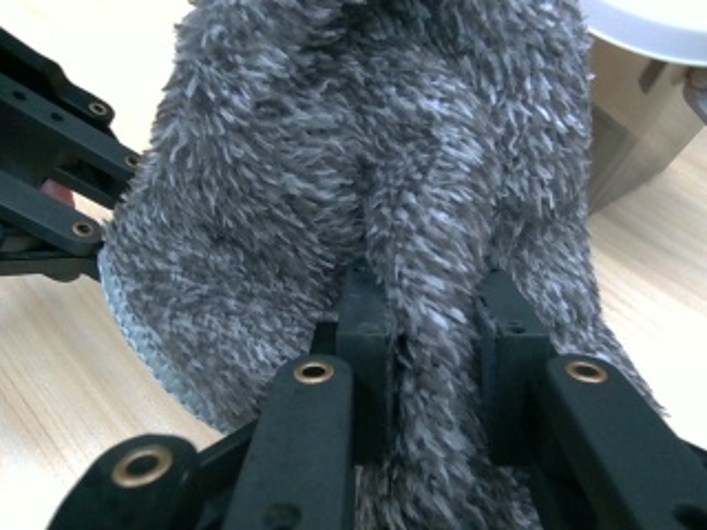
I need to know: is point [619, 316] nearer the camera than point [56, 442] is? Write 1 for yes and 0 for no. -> 0
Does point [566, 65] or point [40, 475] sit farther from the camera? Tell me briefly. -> Probably point [40, 475].
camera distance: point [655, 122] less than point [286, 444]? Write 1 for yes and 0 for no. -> 0
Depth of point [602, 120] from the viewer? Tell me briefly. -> Looks like 19.8 centimeters.
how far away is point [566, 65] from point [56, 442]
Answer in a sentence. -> My estimate is 22.2 centimeters.
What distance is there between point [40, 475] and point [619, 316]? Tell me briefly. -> Estimated: 26.3 centimeters.
